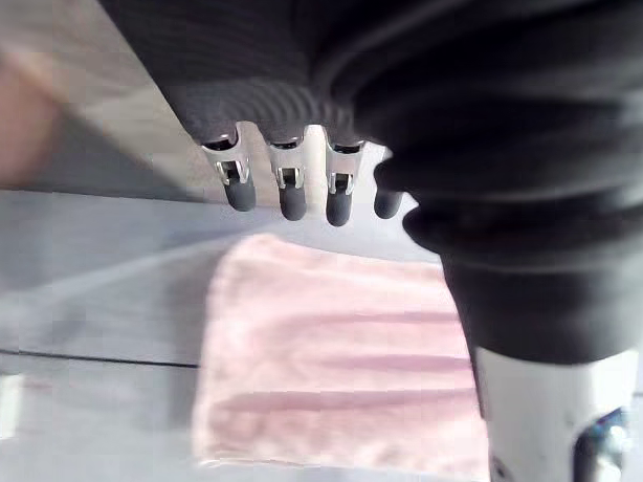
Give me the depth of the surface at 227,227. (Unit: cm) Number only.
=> 42.0
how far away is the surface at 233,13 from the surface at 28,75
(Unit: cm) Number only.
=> 21.1
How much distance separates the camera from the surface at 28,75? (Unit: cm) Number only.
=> 19.2
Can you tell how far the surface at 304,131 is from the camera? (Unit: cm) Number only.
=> 12.3
